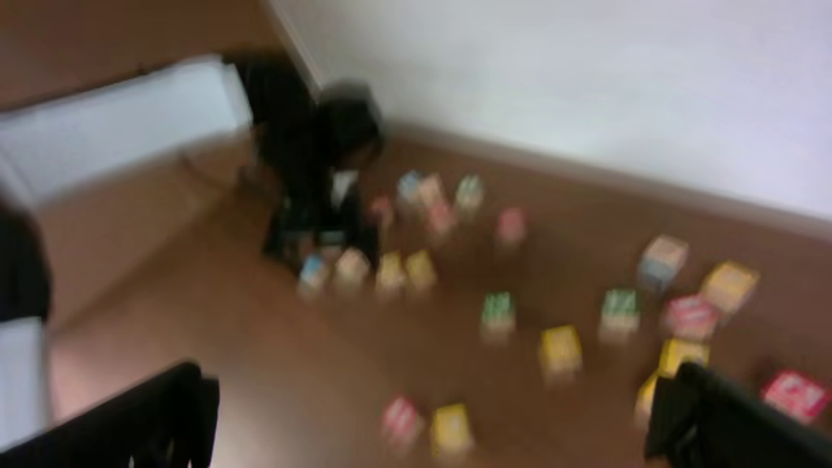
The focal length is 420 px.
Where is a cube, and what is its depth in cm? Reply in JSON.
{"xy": [666, 254], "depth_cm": 47.8}
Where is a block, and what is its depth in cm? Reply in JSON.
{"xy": [732, 280], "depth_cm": 43.2}
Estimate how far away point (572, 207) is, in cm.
61.1
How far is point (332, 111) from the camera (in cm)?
41.0
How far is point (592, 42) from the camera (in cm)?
51.5
